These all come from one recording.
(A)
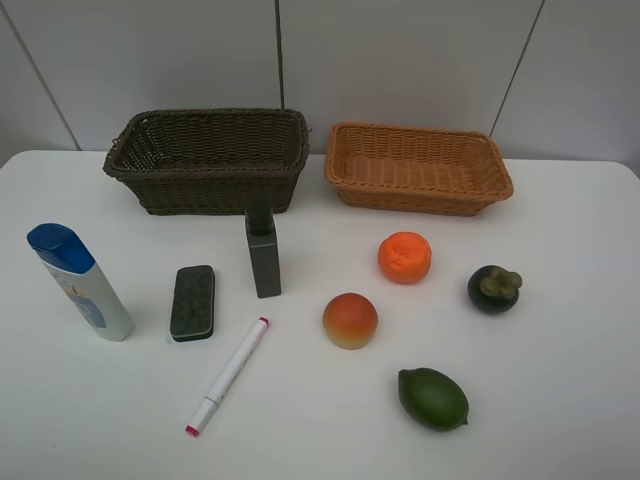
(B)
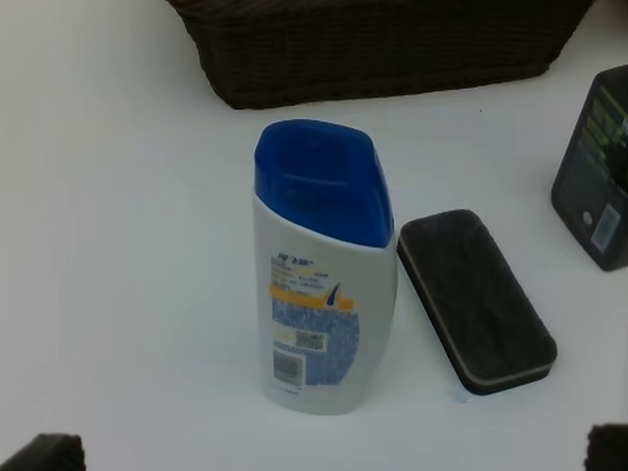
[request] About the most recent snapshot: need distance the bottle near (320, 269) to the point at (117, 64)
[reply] 12.5 inches
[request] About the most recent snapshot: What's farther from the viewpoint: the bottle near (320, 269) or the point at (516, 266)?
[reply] the point at (516, 266)
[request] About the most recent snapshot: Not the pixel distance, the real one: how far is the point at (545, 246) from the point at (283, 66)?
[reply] 7.6 inches
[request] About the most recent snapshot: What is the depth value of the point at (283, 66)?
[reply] 19.9 inches
